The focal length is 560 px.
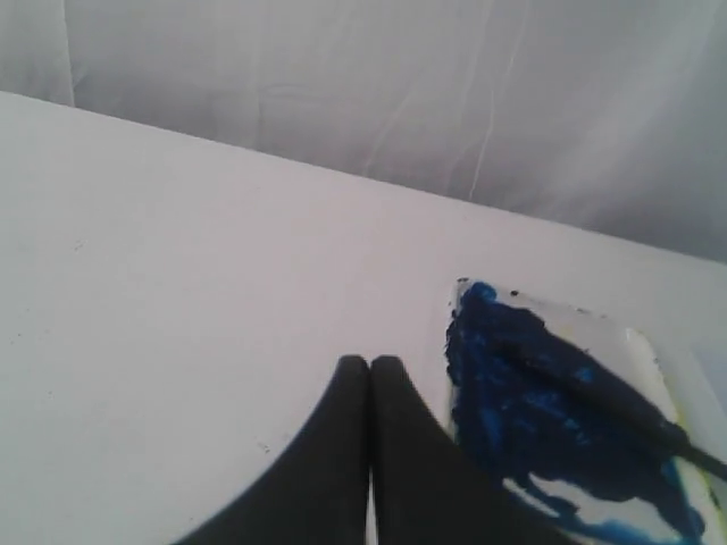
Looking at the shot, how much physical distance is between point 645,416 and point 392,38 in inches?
20.90

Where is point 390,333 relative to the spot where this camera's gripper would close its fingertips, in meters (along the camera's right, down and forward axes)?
(0.021, 0.041, 0.353)

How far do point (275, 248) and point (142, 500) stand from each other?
0.943 ft

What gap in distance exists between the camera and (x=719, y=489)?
396mm

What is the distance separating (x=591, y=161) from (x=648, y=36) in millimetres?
168

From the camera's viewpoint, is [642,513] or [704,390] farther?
[704,390]

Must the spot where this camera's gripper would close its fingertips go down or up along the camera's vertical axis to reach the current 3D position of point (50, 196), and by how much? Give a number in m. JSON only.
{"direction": "up", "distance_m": 0.080}

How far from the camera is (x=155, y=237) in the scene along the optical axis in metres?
0.523

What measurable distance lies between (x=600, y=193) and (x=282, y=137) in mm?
460

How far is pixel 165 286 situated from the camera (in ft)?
1.516

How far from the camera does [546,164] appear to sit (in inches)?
31.40

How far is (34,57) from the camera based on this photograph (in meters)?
0.791

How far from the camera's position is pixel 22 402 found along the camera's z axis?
1.104 ft

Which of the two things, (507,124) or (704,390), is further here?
(507,124)

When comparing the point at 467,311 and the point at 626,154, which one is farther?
the point at 626,154

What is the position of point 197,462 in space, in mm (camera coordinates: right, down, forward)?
(-97, 125, 328)

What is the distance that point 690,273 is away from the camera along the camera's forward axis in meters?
0.740

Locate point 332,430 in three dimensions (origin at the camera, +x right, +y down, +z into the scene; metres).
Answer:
(-0.005, 0.028, 0.085)

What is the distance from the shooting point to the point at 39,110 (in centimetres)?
72.6

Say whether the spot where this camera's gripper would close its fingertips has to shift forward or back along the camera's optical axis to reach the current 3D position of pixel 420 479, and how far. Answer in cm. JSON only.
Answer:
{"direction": "back", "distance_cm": 4.7}

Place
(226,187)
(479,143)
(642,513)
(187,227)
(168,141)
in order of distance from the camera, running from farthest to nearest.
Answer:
(479,143) > (168,141) > (226,187) > (187,227) > (642,513)

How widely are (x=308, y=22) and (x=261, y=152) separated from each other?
193mm

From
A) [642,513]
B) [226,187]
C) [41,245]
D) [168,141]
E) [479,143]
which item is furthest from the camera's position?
[479,143]

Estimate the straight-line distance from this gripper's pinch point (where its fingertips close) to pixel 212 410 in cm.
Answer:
27.2

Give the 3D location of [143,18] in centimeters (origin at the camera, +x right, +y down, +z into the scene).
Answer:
(-29.2, -30.4, 75.1)

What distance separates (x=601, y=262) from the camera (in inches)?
27.57
